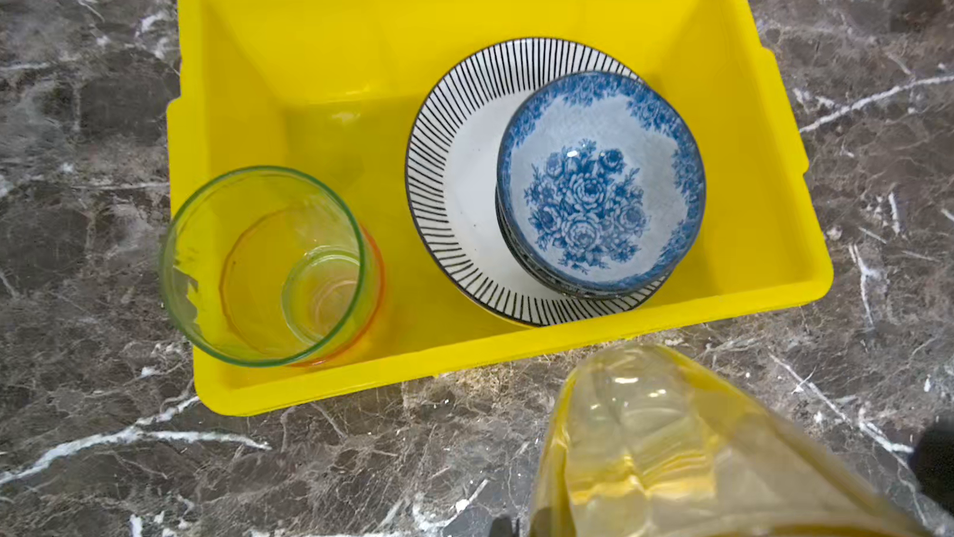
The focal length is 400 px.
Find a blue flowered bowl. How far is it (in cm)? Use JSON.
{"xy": [602, 179], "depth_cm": 26.0}
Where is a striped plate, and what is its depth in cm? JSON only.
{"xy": [477, 96], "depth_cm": 29.1}
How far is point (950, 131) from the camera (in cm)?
40.5
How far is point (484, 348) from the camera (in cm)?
21.2
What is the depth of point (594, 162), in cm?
25.8
